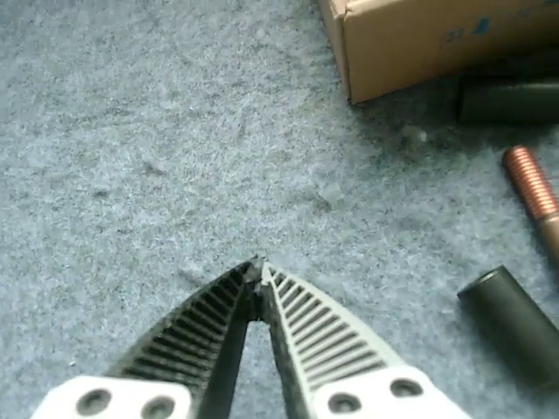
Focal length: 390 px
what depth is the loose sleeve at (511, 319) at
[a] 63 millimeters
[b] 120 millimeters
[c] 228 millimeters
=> [b]
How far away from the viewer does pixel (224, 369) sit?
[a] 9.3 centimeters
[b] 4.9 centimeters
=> [a]
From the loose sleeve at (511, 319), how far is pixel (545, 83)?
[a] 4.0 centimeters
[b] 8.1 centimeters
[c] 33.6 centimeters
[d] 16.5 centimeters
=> [b]
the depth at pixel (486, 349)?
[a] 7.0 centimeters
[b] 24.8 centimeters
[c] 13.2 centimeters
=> [c]
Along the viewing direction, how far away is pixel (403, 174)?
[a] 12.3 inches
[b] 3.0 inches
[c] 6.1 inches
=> [c]
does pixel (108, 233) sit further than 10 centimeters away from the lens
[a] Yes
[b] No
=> [a]
